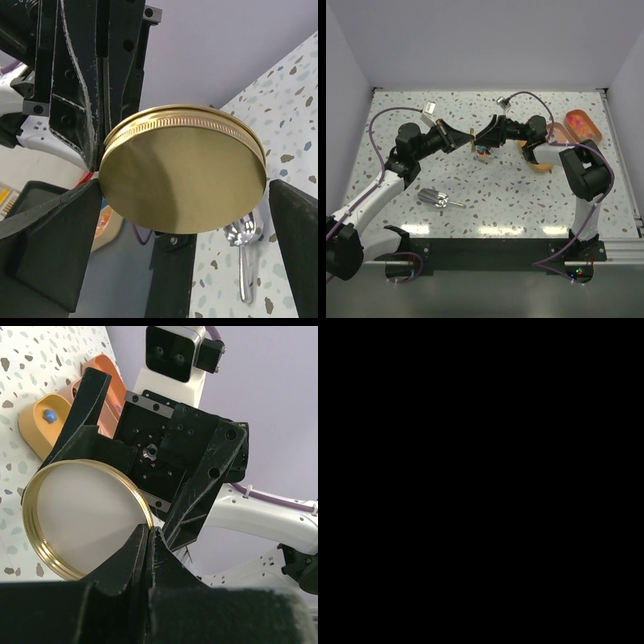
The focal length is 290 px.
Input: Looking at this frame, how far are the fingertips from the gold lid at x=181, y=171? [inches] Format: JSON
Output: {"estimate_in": 0.9}
